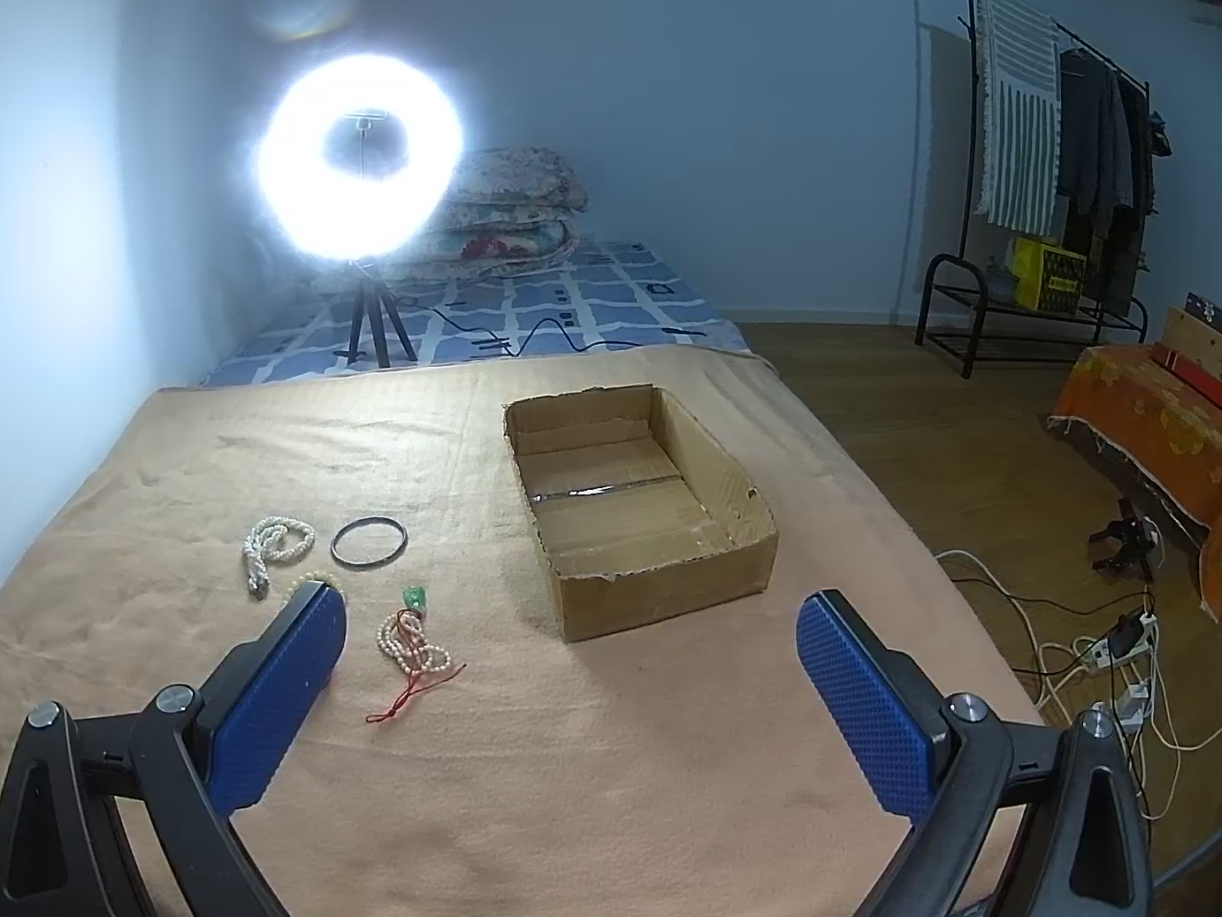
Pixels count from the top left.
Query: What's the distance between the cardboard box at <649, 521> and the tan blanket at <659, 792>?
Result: 24.6 centimetres.
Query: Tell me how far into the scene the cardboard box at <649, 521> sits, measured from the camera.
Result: 46.9 centimetres.
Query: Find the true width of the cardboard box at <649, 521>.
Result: 18.5 centimetres.
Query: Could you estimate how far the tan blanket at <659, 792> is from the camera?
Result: 26.0 centimetres.
